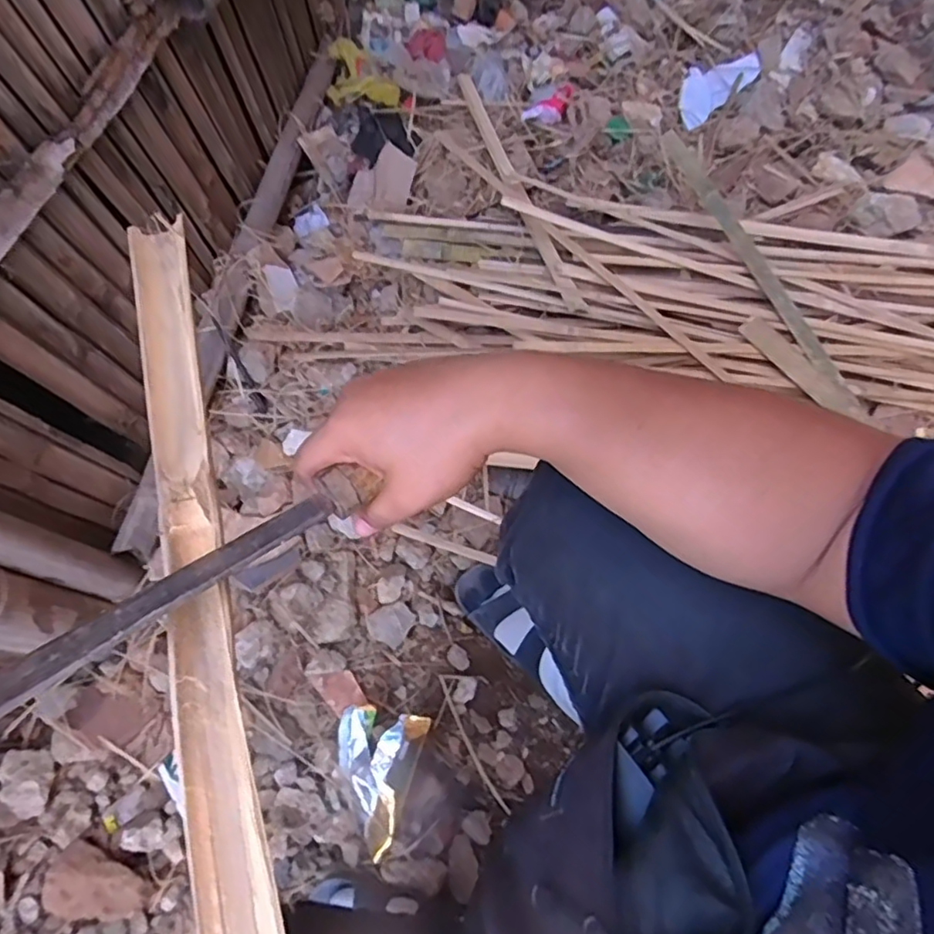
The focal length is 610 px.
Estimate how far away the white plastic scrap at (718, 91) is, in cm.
106.5
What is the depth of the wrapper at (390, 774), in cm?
66.9
